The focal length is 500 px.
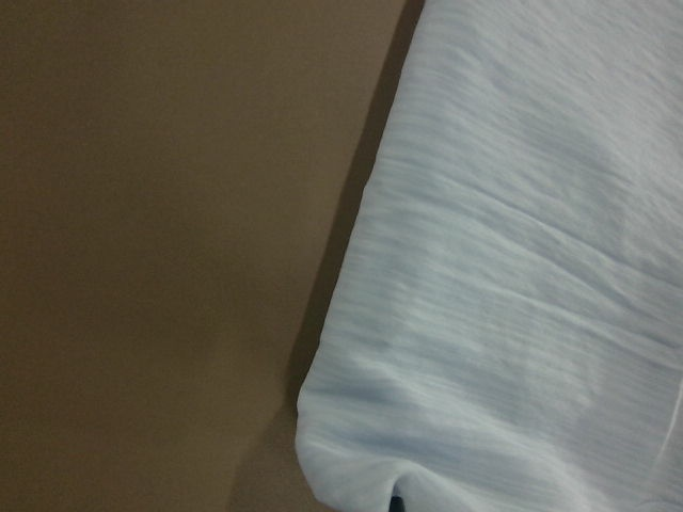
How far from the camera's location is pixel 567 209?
199 millimetres

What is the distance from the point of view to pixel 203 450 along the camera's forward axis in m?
0.16

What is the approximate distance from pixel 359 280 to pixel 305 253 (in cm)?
2.1

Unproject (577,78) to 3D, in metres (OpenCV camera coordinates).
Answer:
(0.096, -0.073, 0.201)

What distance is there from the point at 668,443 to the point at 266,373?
0.562 ft

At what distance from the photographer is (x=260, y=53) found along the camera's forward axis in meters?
0.17

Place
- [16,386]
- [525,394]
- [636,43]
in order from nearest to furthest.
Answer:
1. [16,386]
2. [525,394]
3. [636,43]

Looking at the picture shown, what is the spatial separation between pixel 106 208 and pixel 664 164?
0.720 feet

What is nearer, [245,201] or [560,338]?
[245,201]

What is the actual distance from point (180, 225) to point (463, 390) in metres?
0.11

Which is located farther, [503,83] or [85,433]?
[503,83]

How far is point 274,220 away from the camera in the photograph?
170 millimetres

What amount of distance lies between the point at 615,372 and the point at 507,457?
0.06 meters

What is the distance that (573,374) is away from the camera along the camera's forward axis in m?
0.20

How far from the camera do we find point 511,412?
184 millimetres

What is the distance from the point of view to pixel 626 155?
0.21 metres

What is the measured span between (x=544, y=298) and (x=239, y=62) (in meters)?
0.14

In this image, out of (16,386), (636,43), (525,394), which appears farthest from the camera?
(636,43)

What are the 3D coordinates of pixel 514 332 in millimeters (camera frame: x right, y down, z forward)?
(65, 28, 188)

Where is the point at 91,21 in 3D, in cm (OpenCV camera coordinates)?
(-8.0, -7.5, 15.7)

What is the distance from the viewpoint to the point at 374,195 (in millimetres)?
176

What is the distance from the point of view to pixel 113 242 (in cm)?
15.7

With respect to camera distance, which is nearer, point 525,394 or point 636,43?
point 525,394
